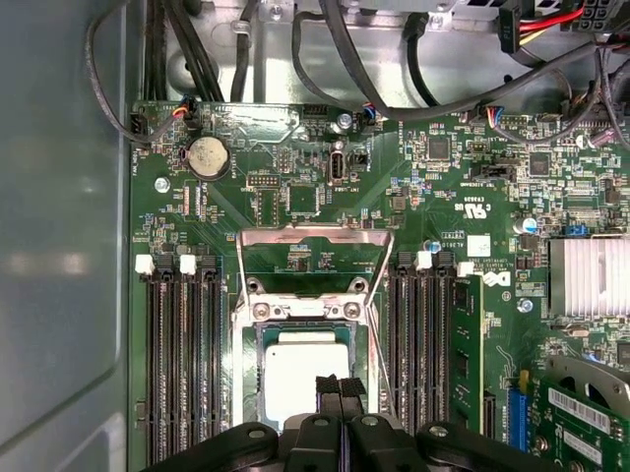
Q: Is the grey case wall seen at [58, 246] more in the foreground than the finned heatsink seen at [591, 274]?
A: yes
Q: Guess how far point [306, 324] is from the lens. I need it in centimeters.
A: 19.9 centimeters
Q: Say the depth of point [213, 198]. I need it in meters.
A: 0.202 meters
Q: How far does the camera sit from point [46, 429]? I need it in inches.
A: 5.2 inches
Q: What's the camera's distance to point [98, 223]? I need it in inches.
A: 6.8 inches
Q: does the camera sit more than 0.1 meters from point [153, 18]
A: yes
